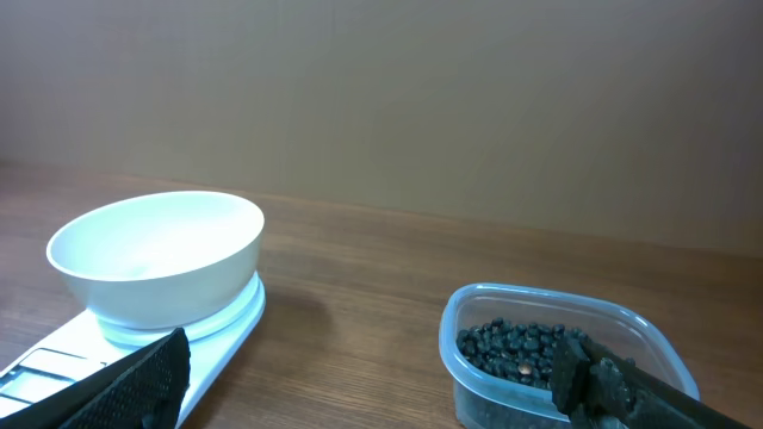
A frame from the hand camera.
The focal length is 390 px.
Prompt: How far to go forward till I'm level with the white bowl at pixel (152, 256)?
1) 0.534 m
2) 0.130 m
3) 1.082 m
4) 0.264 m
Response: 4

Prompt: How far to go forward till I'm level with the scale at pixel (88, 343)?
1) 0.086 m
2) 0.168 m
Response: 2

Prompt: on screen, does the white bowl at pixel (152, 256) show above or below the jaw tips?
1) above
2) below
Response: 1

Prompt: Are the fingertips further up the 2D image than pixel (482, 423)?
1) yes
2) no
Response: 1

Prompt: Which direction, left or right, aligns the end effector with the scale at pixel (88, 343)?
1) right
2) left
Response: 2

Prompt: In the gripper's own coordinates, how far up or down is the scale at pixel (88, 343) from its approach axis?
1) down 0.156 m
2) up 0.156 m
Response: 1

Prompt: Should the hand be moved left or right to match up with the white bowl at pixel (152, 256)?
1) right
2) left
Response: 2

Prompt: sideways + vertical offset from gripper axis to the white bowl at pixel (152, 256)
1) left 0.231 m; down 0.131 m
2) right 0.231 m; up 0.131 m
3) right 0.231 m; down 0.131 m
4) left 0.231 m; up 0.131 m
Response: 1

